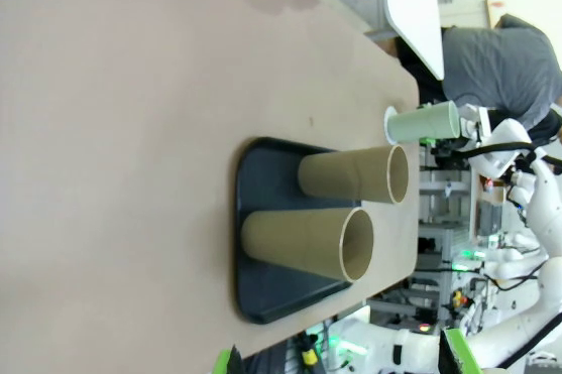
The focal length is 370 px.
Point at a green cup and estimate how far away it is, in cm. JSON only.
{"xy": [436, 122], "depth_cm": 80.4}
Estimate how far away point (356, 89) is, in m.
0.73
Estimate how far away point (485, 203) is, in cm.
211.4
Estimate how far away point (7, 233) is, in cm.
22.7
